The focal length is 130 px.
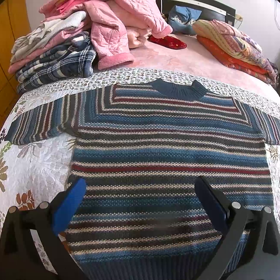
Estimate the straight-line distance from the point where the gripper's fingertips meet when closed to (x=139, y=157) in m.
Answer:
0.14

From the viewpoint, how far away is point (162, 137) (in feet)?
0.96

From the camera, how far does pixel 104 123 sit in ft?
1.03

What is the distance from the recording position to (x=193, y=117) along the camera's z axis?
0.33 meters

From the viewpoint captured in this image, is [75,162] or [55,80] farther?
[55,80]

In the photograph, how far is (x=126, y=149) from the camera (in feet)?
0.91

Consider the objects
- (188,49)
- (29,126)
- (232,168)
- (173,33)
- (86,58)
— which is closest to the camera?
(232,168)

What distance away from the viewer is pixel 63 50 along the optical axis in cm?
37.0

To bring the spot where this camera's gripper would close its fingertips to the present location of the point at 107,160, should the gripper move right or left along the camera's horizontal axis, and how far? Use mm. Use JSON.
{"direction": "left", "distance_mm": 66}

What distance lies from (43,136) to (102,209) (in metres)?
0.26

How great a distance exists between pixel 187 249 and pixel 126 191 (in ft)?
0.54

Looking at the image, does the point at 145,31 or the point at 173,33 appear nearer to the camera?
the point at 145,31

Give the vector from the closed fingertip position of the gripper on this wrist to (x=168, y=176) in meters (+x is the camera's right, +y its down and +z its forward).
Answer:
(0.055, 0.034, 0.114)

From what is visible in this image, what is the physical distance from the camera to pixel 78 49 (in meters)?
0.40

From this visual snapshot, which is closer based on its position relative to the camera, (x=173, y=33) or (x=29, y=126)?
(x=29, y=126)

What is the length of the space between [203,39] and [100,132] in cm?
104.9

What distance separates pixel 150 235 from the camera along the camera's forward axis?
0.607ft

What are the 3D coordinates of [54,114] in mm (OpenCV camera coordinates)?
(-264, -81, 341)

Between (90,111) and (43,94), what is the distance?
29.3cm

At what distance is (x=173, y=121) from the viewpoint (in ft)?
1.07

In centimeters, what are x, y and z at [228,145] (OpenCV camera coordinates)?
(23.1, 1.2, 28.8)

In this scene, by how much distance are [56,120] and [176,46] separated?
78.4cm

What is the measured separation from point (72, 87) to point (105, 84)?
0.13m

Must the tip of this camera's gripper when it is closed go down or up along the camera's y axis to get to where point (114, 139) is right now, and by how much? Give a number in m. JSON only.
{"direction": "up", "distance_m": 0.038}

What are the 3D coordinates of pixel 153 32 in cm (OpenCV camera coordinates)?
(6.9, -55.4, 51.3)

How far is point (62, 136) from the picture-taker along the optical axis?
308 mm

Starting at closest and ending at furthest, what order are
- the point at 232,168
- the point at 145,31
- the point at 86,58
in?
the point at 232,168
the point at 86,58
the point at 145,31
